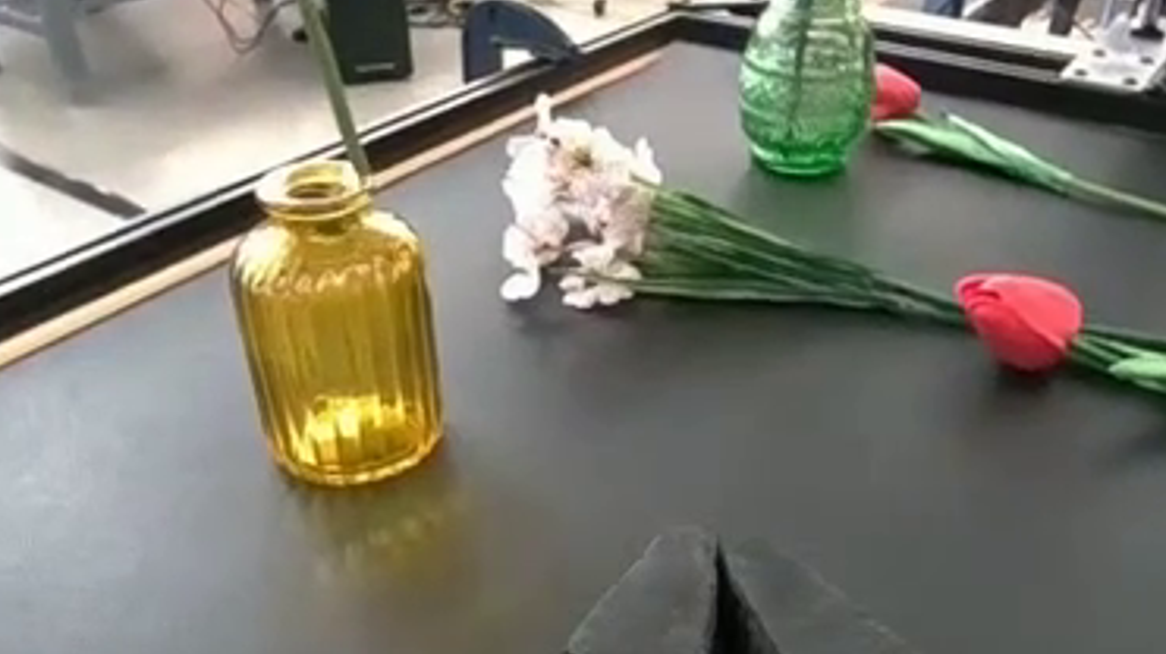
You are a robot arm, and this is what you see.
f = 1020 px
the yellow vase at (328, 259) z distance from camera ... 31 centimetres
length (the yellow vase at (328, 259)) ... 11 centimetres
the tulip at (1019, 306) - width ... 4 centimetres
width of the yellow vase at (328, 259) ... 6 centimetres
